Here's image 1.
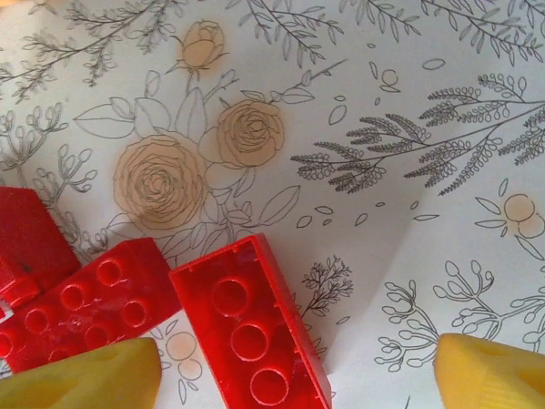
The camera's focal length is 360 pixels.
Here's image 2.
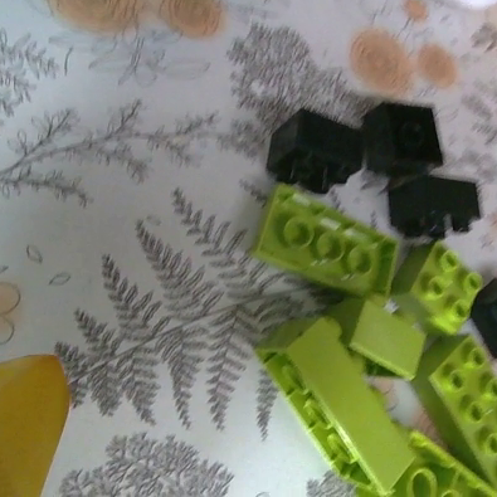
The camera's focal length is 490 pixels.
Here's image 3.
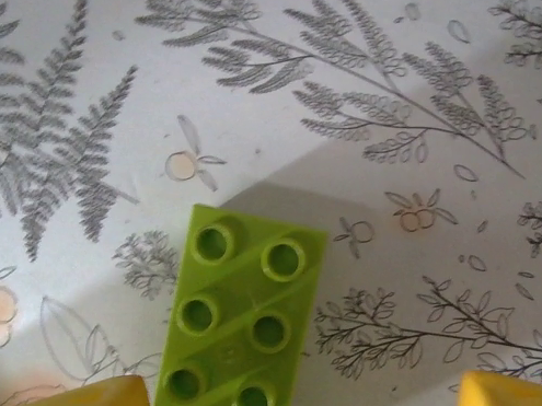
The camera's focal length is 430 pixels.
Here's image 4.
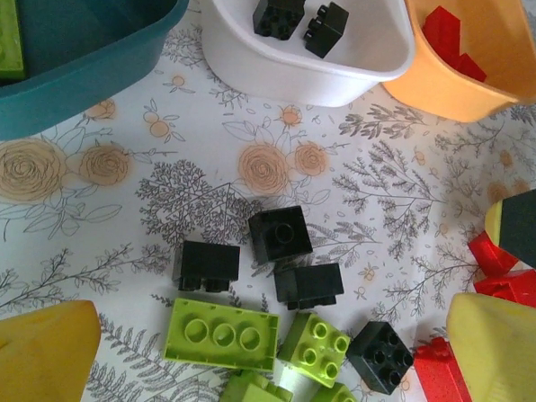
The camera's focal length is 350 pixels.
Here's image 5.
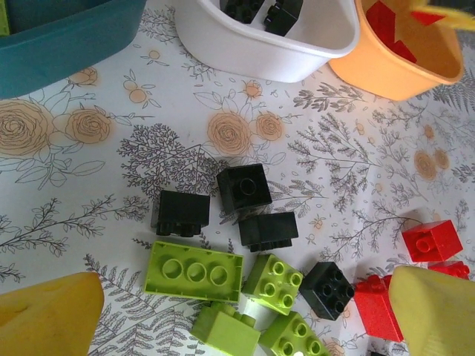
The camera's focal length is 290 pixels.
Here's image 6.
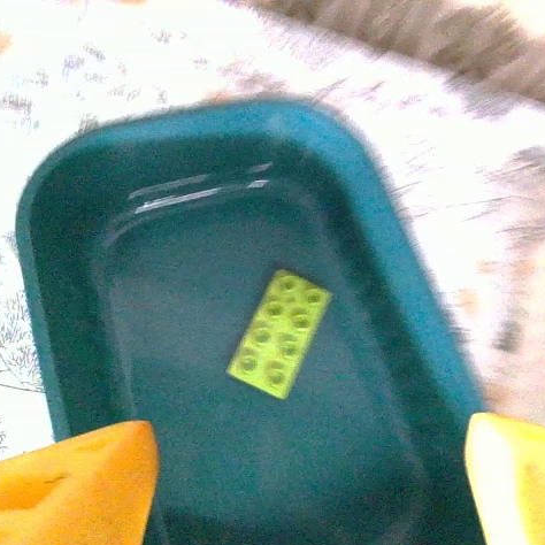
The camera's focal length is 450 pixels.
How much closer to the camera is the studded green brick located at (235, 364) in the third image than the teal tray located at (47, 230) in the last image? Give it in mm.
97 mm.
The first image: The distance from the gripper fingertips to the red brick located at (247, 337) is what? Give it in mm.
Approximately 32 mm.
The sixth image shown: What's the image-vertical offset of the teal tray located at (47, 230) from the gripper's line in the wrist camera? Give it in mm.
6 mm up.
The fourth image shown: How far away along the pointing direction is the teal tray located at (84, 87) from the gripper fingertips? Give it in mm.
Approximately 118 mm.
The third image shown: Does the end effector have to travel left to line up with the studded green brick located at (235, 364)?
Yes.
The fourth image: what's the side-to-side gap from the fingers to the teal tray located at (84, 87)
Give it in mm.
98 mm left.
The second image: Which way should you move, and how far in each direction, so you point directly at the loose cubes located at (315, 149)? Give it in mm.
4 mm right, 3 mm up.
